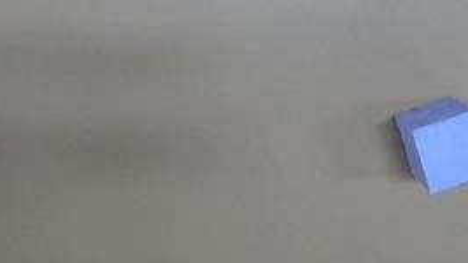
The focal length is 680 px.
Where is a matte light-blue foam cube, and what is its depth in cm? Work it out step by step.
Pixel: (440, 132)
Edge pixels: (431, 102), (458, 183)
Size in the image = sqrt((458 - 431)**2 + (183 - 102)**2) = 85 px
True size ~ 7.6 cm
Distance from the camera = focal length * true size / size in the image = 680 * 7.6 / 85 = 60.8 cm
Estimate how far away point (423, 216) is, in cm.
64.2
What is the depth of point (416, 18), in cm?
61.9
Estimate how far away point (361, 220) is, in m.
0.643
